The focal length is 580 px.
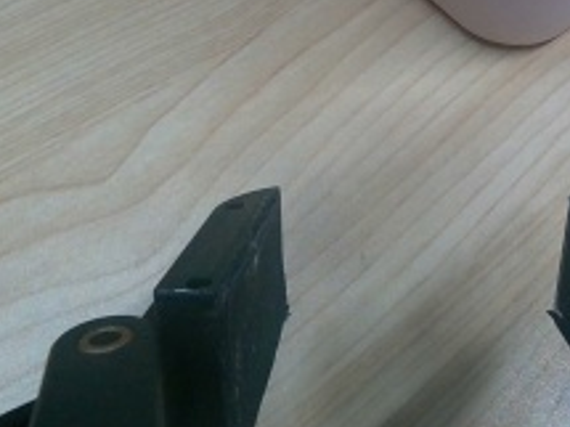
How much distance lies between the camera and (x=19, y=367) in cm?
13.1

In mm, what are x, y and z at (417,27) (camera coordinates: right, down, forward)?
(38, -53, 161)

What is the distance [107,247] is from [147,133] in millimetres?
32

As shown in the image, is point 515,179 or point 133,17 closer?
point 515,179

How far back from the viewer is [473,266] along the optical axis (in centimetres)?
12.9

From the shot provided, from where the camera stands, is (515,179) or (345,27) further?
(345,27)

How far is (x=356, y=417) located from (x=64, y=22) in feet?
0.440

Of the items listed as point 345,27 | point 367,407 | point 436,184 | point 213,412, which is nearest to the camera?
point 213,412

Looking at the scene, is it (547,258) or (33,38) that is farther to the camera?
(33,38)

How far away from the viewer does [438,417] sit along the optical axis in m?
0.116

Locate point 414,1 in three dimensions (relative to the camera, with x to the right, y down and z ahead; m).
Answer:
(0.038, -0.062, 0.165)

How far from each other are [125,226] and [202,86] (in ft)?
0.142

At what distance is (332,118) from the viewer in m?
0.150

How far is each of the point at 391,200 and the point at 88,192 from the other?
7.3cm

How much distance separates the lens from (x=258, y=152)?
0.486 feet

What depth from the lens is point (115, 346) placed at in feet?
0.234

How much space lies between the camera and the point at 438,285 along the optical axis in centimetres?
12.8

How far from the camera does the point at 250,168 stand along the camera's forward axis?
0.146 metres

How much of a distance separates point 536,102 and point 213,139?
86 mm

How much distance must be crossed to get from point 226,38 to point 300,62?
0.074ft

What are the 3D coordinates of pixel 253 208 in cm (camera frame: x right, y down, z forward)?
(-0.5, -0.1, 9.3)

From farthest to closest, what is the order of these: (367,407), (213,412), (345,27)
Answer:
(345,27) > (367,407) > (213,412)

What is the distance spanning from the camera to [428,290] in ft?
0.420
